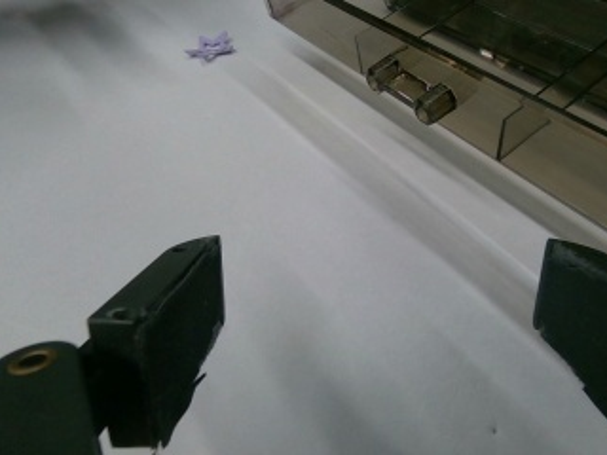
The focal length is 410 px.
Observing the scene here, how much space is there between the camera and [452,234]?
0.15 m

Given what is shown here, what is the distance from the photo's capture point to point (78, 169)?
8.34 inches

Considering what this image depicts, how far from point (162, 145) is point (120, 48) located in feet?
0.39

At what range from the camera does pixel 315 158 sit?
7.34 inches

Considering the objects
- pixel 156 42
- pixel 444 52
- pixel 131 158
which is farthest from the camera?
pixel 156 42

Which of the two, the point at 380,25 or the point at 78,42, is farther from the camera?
the point at 78,42

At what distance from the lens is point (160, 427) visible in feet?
0.21

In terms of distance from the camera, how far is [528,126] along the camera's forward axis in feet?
0.37

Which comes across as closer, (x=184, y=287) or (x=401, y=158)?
(x=184, y=287)

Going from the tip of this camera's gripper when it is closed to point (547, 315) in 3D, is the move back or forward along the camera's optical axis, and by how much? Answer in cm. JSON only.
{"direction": "back", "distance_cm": 2.4}

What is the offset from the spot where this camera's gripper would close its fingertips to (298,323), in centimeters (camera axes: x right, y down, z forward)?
(-2.0, 2.6, 2.8)

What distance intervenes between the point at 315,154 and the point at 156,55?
0.15 metres

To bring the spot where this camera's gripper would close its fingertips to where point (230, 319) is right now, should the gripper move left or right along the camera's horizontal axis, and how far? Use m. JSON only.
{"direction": "left", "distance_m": 0.044}

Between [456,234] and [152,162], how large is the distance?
14.5 cm

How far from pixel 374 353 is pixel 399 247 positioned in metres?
0.04

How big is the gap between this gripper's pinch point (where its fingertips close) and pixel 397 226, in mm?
48

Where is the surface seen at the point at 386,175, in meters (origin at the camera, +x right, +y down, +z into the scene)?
(0.035, -0.022, 0.172)

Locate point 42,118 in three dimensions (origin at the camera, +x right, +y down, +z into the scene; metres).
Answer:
(-0.148, -0.062, 0.247)

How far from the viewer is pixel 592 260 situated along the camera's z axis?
75 mm

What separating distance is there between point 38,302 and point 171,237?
5.3 cm

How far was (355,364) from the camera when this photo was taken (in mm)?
127

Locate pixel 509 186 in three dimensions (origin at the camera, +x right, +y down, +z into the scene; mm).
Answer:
(82, -16, 157)

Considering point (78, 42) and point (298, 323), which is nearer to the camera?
point (298, 323)

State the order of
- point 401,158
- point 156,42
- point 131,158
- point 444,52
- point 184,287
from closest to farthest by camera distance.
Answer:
point 184,287, point 444,52, point 401,158, point 131,158, point 156,42

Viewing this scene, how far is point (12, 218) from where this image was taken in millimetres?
198

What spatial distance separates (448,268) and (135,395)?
10.9 cm

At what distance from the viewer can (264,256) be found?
0.16m
